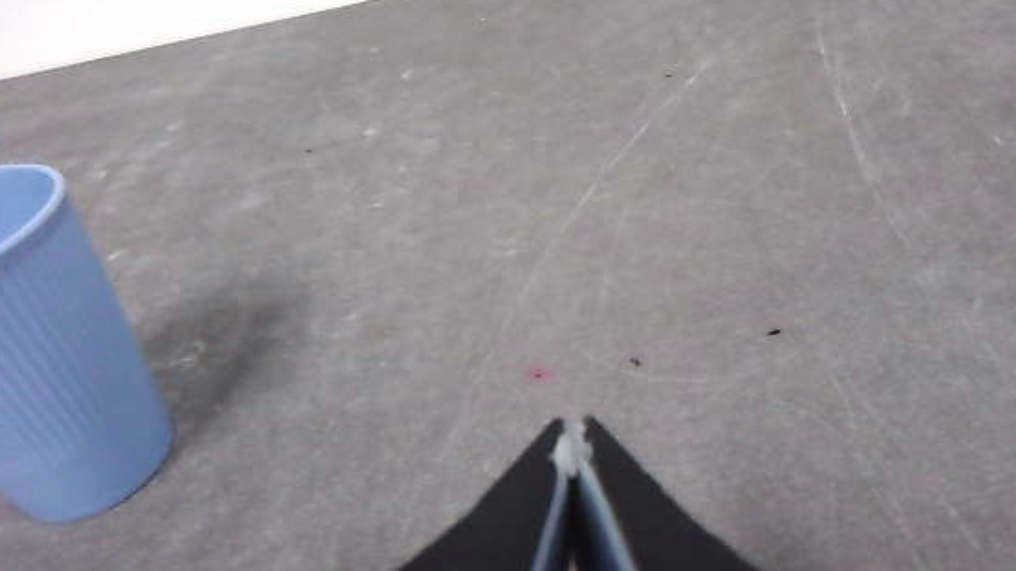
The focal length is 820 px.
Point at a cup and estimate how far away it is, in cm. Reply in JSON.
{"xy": [48, 346], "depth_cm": 25.4}
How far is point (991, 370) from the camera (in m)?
0.268
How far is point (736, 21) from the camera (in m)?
0.532
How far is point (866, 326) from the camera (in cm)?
29.3
